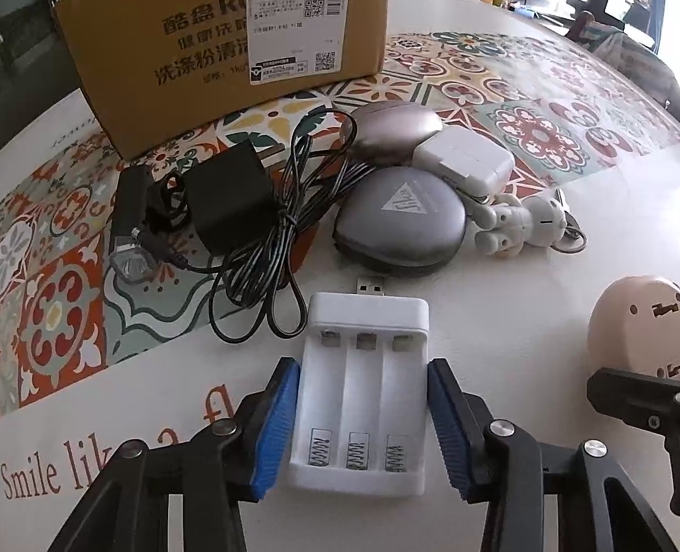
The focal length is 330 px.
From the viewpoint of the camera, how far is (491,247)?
0.456 feet

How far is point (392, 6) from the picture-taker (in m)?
0.423

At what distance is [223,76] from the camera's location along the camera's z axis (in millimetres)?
195

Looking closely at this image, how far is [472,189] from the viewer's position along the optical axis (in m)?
0.140

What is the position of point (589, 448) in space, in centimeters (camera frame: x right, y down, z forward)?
(6.3, 4.4, 5.6)

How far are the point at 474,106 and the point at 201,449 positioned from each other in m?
0.279

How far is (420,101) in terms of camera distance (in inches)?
8.92

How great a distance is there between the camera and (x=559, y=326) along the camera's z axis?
12.9cm

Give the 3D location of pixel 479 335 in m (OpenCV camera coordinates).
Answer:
(0.060, 0.026, 0.131)

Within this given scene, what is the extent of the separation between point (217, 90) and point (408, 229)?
184 millimetres

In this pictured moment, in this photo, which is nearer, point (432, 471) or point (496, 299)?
point (432, 471)

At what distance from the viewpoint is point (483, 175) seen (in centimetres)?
14.0

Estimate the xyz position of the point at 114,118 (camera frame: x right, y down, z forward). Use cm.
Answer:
(-16.7, -11.6, 17.7)

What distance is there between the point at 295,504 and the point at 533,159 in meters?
0.243

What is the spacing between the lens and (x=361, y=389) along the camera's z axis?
11.5 cm

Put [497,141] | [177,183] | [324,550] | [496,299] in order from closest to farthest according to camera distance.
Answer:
[324,550] → [496,299] → [177,183] → [497,141]

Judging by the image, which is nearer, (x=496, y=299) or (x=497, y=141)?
(x=496, y=299)

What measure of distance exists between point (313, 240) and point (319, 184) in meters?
0.037

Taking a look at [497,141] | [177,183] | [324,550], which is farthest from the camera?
[497,141]

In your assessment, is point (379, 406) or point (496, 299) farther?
point (496, 299)

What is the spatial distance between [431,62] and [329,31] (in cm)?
13.2

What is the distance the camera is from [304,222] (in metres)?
0.143

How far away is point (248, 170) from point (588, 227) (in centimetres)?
19.9
